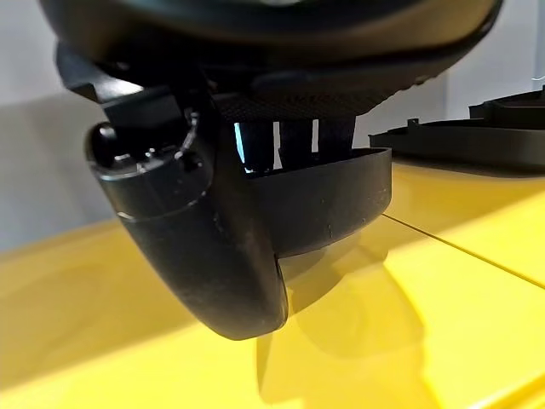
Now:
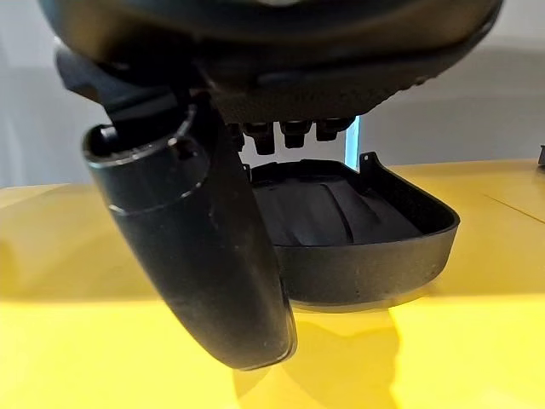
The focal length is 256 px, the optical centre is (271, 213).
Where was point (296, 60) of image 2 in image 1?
on the gripper
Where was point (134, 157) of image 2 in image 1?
on the gripper
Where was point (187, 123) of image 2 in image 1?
on the gripper
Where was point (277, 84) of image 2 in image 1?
on the gripper
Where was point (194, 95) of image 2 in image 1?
on the gripper
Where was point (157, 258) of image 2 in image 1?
on the gripper
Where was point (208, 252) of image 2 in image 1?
on the gripper
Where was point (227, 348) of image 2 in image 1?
on the gripper
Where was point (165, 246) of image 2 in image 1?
on the gripper
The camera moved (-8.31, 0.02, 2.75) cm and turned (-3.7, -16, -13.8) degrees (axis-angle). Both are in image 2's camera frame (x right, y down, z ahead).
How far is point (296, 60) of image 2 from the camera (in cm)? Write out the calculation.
Same point in image 1: it moves with the camera, so can't triangulate
Depth: about 4.9 cm
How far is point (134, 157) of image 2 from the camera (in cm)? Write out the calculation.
Same point in image 1: it moves with the camera, so can't triangulate
Depth: about 4.7 cm
